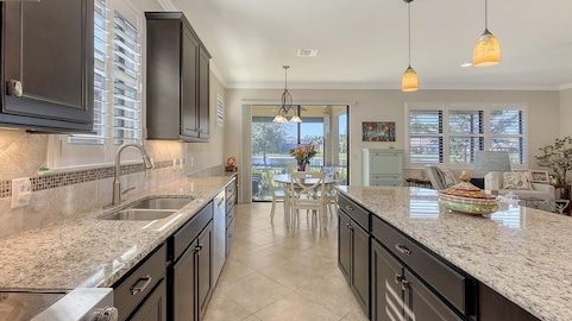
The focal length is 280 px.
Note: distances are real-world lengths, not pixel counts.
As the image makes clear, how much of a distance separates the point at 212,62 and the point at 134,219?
3.41m

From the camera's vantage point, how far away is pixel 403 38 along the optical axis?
377cm

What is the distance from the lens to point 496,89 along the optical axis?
6630mm

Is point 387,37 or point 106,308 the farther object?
point 387,37

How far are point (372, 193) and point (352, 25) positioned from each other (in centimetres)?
199

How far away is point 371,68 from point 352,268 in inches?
151

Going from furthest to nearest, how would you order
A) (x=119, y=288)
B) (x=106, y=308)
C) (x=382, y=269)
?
(x=382, y=269), (x=119, y=288), (x=106, y=308)

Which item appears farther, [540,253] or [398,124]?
[398,124]

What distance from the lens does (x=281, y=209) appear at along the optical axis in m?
5.84

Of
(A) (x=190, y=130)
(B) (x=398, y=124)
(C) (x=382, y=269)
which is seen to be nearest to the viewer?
(C) (x=382, y=269)

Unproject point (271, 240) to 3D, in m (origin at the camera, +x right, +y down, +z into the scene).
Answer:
(-0.22, 1.06, 3.87)

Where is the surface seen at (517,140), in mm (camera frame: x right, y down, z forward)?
(4926, -452, 6733)

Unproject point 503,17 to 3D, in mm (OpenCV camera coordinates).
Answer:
(2268, -1528, 3218)

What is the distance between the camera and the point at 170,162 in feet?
9.31

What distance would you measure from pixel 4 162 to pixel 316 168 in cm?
586

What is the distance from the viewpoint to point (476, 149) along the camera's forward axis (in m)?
6.64

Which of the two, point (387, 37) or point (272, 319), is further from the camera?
point (387, 37)

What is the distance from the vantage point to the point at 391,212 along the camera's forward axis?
1.80m

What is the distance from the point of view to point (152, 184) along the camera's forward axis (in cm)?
240

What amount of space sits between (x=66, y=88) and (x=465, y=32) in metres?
4.19

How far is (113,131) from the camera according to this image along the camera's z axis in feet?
5.83

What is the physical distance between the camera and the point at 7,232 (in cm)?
103

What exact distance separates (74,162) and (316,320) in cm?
193
